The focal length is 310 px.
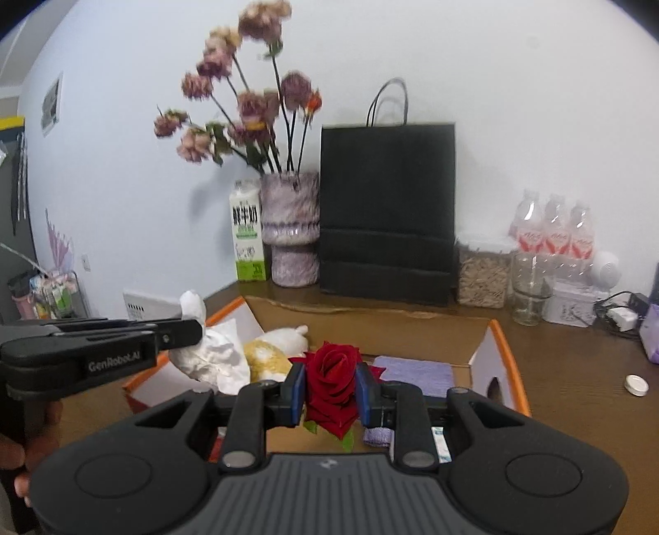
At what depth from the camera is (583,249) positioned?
1.468 ft

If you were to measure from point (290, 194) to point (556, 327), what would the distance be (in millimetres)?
554

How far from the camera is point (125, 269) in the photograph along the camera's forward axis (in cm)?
106.7

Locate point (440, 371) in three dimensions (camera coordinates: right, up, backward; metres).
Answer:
(0.130, -0.087, -0.342)

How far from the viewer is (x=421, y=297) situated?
54.7 cm

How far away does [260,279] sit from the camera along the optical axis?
0.70m

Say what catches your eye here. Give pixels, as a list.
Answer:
- red rose bloom (335,377)

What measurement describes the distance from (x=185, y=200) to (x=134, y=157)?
330mm

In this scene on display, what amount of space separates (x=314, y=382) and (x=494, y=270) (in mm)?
475

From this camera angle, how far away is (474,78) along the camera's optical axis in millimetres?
447

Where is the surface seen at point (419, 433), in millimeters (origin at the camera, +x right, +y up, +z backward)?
(21, -33, -66)

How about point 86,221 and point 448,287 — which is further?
point 86,221

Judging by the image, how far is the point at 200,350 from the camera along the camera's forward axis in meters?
0.20

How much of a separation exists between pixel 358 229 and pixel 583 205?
47.3cm

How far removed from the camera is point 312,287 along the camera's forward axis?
2.145 feet

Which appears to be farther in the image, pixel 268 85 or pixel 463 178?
pixel 268 85

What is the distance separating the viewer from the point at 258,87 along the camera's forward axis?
0.61m

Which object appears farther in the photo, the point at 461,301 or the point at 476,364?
the point at 461,301
